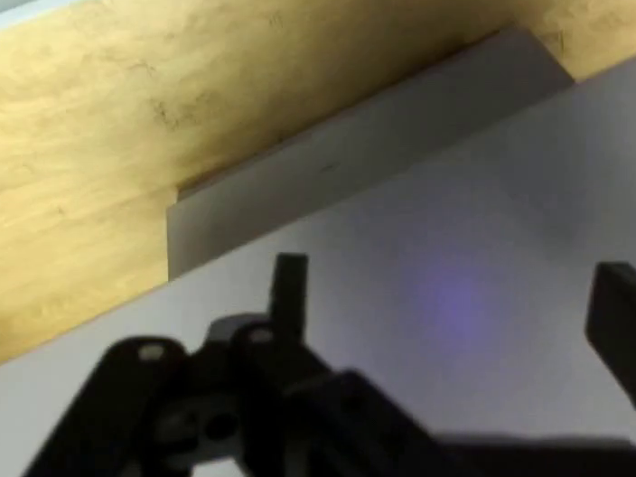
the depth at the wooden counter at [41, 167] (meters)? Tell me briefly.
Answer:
Close to 0.701 metres.
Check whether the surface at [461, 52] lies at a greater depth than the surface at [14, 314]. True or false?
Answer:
false
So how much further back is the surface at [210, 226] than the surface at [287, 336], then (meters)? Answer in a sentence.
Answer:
It's 0.532 metres deeper.
